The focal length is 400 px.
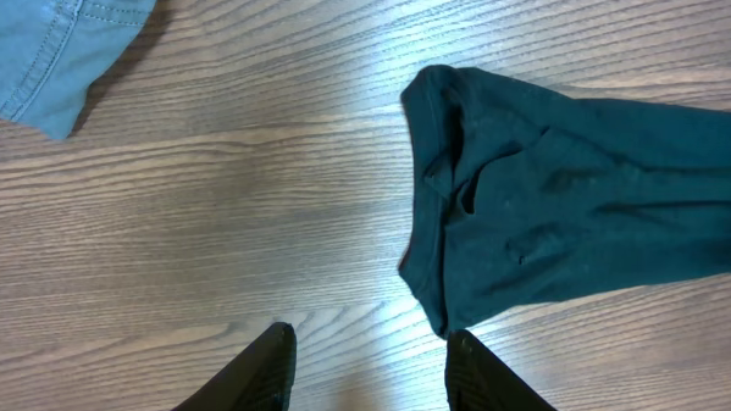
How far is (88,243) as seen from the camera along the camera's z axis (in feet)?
1.06

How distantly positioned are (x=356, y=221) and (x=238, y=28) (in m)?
0.17

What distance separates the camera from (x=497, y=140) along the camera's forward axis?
29.5 cm

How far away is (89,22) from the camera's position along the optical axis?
0.722ft

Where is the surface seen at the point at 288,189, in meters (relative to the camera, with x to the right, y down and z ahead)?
(-0.061, -0.013, 0.317)

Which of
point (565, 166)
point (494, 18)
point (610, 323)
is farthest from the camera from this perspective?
point (610, 323)

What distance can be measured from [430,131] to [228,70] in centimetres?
15.6

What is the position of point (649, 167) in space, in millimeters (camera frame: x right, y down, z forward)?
(230, -31, 313)

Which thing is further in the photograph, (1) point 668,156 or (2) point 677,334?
(2) point 677,334

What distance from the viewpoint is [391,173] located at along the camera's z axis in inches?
12.45

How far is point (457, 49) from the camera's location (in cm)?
29.1

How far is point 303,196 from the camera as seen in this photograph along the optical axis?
31.9 cm

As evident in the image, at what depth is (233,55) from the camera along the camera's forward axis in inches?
11.32

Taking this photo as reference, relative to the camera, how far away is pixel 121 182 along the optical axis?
12.23 inches

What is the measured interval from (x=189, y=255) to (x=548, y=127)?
0.31 meters

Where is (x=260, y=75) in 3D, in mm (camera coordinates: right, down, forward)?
(-77, -96, 292)

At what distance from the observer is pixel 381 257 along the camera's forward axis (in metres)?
0.34

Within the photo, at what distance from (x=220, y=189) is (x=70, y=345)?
20.0 centimetres

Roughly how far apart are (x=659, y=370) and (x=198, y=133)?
1.564ft

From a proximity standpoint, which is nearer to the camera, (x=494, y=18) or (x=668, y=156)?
(x=494, y=18)

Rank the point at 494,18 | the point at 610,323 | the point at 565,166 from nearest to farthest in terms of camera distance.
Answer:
the point at 494,18
the point at 565,166
the point at 610,323

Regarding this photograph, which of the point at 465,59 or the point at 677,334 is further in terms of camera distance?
the point at 677,334

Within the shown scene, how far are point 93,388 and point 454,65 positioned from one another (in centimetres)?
42.0
